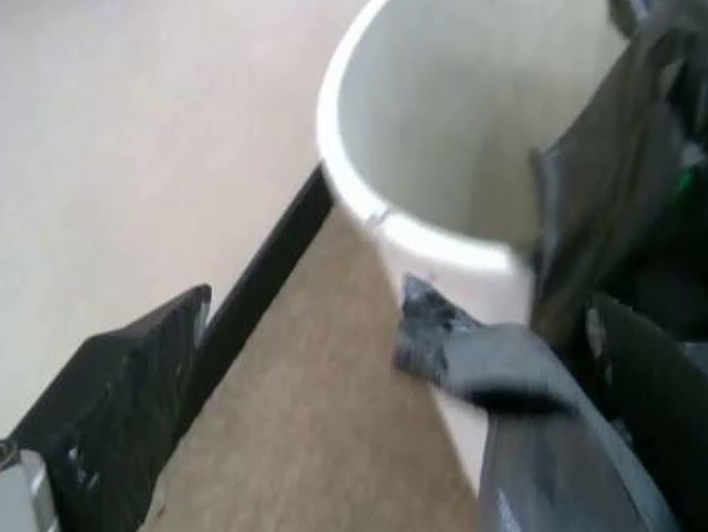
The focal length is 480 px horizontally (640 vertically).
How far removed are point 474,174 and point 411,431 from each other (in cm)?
18.9

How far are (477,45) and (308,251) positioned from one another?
34.6 cm

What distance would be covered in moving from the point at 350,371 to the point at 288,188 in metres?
0.206

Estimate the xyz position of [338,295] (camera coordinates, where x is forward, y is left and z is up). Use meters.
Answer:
(0.583, 0.018, -0.028)

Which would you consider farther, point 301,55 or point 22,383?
point 301,55

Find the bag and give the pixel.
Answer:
(477, 374)

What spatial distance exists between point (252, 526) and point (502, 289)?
0.369 metres

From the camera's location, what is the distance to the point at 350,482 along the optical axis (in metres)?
0.445

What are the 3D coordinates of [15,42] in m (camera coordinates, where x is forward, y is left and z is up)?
(0.375, 0.259, 0.128)

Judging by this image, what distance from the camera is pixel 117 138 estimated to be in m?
0.446

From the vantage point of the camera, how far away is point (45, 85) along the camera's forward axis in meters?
0.394

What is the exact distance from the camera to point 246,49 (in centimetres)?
54.1

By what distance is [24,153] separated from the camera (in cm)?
39.0

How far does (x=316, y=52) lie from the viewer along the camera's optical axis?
0.623m

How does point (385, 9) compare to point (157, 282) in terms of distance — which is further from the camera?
point (157, 282)

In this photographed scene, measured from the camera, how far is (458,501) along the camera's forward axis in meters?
0.400

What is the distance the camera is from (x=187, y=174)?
506mm

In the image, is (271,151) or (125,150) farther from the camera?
(271,151)
